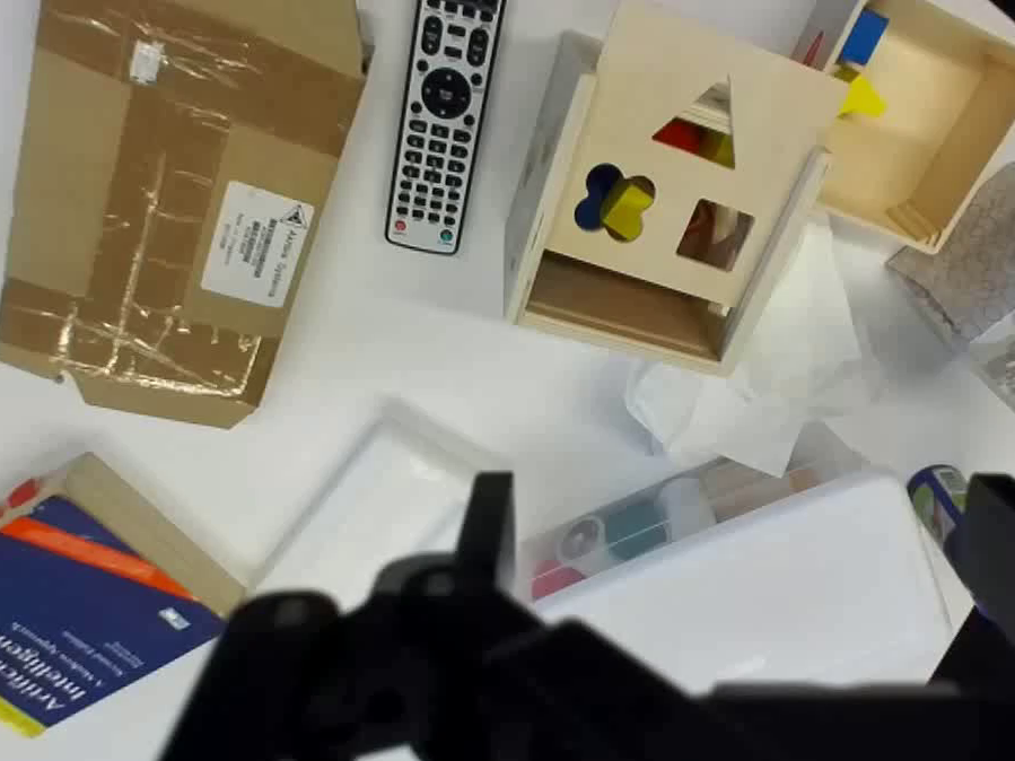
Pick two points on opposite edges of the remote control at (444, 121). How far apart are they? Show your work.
True size: about 5.0 cm
Opposite edges: (401, 114), (480, 128)
Size in the image = sqrt((480 - 401)^2 + (128 - 114)^2) = 80 px
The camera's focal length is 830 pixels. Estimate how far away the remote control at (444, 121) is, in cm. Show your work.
Depth = focal length * true size / size in the image = 830 * 5.0 / 80 = 51.9 cm
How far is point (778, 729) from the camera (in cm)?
8.9
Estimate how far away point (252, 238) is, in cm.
51.6
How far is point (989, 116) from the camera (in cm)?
54.7
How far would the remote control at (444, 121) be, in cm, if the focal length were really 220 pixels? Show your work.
Depth = focal length * true size / size in the image = 220 * 5.0 / 80 = 13.8 cm
